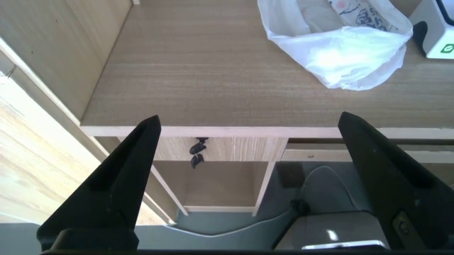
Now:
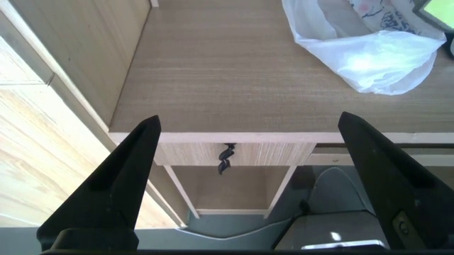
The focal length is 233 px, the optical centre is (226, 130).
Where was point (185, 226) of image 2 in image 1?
[174, 223]
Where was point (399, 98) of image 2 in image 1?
[366, 93]
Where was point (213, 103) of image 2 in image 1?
[184, 97]
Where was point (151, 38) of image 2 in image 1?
[129, 35]
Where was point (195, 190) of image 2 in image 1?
[182, 187]
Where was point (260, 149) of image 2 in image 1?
[233, 143]
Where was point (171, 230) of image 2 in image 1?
[159, 227]
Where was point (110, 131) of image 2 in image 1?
[81, 124]
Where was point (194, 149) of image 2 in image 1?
[168, 144]
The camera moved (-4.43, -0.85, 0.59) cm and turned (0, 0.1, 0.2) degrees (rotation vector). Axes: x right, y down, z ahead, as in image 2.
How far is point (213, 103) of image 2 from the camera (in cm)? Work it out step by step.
Same point in image 1: (184, 97)
Lens distortion: small
Without the rotation = (184, 97) rotated by (0, -0.1, -0.2) degrees = (183, 97)
Shift in x = 183 - 213 = -30 px
Pixels from centre = 183 - 226 = -43 px
Depth = (focal length * move right - pixels from centre * move ahead) / shift = (233 * (-4.43) - (-43) * 0.59) / (-30) = (-1032.19 - (-25.37)) / (-30) = -1006.82 / (-30) = 33.6 cm
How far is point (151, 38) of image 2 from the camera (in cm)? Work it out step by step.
Same point in image 1: (129, 35)
Lens distortion: small
Without the rotation = (129, 35) rotated by (0, -0.1, -0.2) degrees = (128, 35)
Shift in x = 128 - 151 = -23 px
Pixels from centre = 128 - 226 = -98 px
Depth = (focal length * move right - pixels from centre * move ahead) / shift = (233 * (-4.43) - (-98) * 0.59) / (-23) = (-1032.19 - (-57.82)) / (-23) = -974.37 / (-23) = 42.4 cm
